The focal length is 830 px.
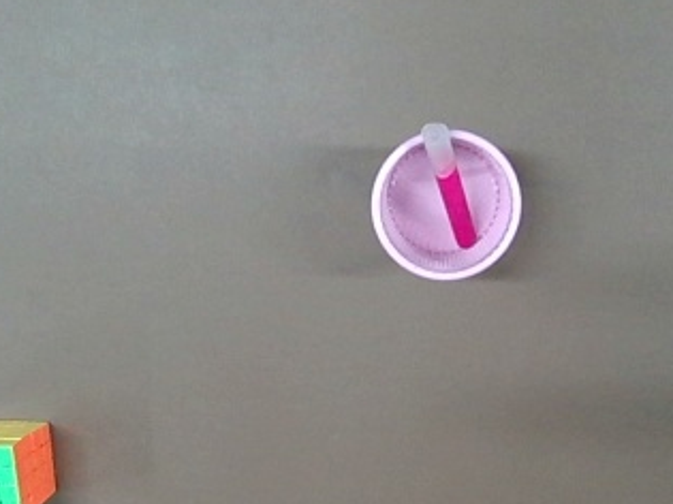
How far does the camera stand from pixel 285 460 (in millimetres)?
630

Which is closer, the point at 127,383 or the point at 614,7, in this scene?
the point at 614,7

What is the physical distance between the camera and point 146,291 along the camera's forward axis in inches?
24.71

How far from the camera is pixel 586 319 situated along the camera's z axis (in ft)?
1.95

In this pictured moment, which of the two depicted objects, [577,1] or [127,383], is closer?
[577,1]

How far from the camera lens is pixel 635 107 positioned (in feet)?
1.89

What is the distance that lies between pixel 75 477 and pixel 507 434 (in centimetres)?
34.1

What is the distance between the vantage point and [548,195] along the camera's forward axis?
587 mm

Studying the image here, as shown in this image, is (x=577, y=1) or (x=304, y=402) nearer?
(x=577, y=1)

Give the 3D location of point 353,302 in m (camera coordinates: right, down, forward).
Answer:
(0.013, 0.038, 0.611)

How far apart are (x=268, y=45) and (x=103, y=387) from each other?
0.28m

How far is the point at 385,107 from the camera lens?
1.949 ft

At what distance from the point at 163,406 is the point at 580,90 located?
38.3 centimetres

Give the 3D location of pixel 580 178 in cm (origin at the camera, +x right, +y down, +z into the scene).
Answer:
(17.2, -5.1, 58.4)

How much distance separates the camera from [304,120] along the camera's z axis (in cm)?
60.1

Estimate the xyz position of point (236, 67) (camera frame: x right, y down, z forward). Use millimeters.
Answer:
(-69, -127, 603)

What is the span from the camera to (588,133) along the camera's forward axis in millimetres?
580

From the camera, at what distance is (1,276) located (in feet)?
2.10

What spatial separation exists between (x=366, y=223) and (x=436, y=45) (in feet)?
0.43

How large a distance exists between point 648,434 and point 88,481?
43.6cm
